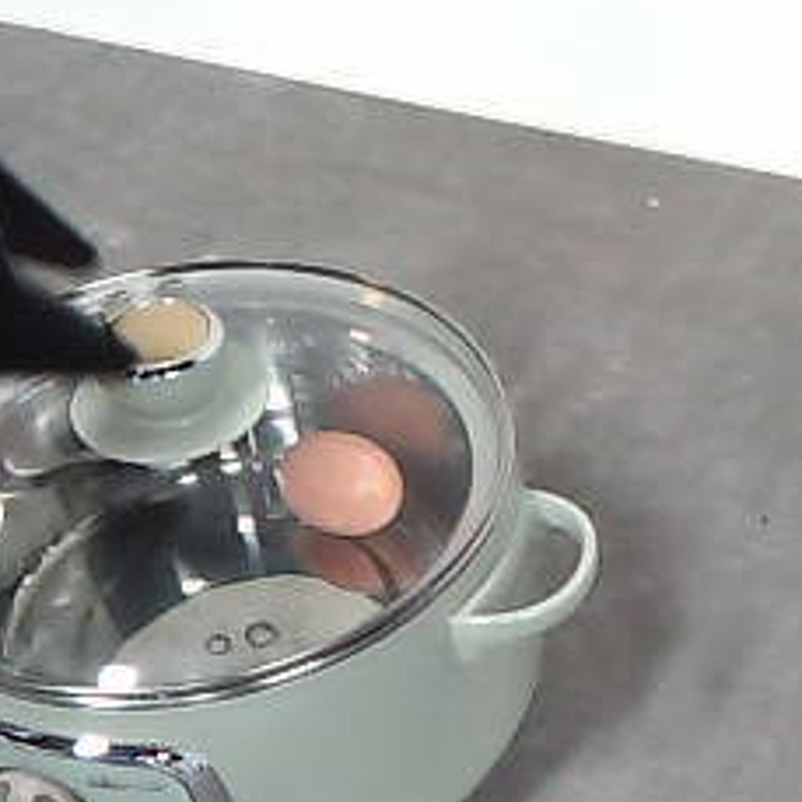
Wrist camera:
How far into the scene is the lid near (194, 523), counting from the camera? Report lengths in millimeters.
approx. 682 millimeters

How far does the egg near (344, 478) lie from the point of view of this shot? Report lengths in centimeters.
approx. 65.7 centimeters

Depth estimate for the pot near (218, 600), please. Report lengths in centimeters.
approx. 69.4 centimeters

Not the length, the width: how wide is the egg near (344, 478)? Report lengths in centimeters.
approx. 5.2 centimeters

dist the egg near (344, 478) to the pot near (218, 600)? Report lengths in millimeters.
approx. 87 millimeters

